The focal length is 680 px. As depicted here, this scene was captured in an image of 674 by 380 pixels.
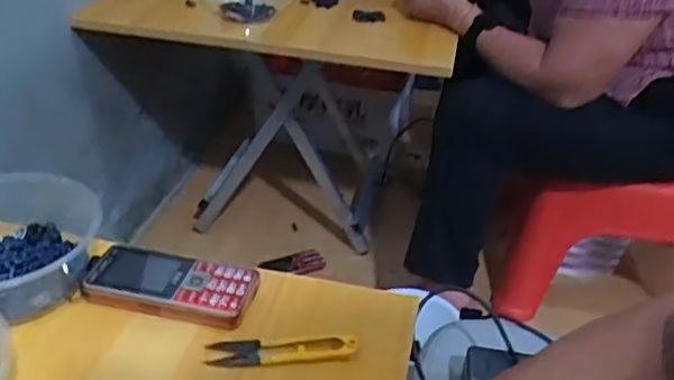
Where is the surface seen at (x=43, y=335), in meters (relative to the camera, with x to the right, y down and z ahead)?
(-0.211, 0.105, 0.492)

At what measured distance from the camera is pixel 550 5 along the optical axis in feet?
3.417

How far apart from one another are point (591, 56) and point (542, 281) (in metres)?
0.494

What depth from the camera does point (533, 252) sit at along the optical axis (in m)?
1.219

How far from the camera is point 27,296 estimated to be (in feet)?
1.654

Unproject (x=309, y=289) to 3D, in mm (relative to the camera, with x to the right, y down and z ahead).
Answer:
(-22, 79, 545)

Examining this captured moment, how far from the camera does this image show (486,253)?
1235 millimetres

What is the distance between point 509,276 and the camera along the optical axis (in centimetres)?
126.9

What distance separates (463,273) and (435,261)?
0.238 feet

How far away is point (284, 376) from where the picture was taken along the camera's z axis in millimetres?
476

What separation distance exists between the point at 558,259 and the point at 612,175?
0.682 feet

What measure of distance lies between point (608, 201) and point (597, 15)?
361 millimetres

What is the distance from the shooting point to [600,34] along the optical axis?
0.906m

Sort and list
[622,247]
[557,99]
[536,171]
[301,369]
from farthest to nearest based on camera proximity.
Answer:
1. [622,247]
2. [536,171]
3. [557,99]
4. [301,369]

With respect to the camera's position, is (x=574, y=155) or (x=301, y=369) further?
(x=574, y=155)

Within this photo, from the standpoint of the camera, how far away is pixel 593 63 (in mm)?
945

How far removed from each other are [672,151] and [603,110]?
0.498ft

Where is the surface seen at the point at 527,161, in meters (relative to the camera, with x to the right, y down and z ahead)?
(0.299, -0.045, 1.073)

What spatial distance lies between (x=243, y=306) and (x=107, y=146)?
886mm

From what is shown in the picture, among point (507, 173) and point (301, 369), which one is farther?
point (507, 173)

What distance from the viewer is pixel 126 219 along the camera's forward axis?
4.647 feet

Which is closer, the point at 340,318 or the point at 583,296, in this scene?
the point at 340,318

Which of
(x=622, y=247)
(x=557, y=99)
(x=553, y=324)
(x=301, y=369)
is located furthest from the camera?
(x=622, y=247)
